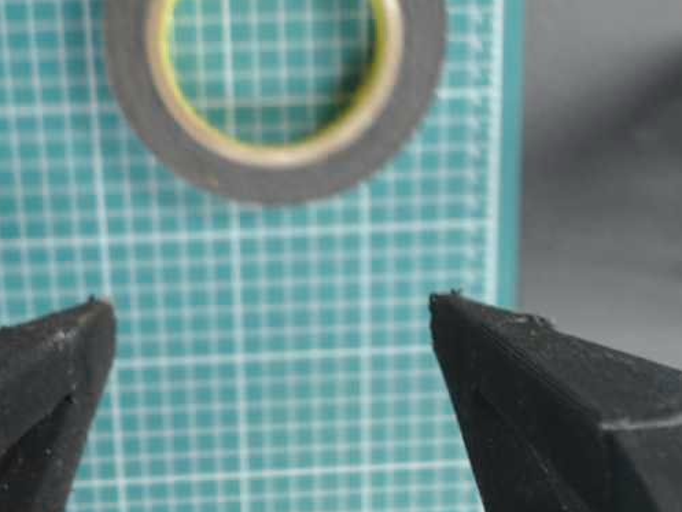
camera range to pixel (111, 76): 29.8 centimeters
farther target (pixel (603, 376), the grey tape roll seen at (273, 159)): the grey tape roll seen at (273, 159)
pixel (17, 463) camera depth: 13.2 centimeters
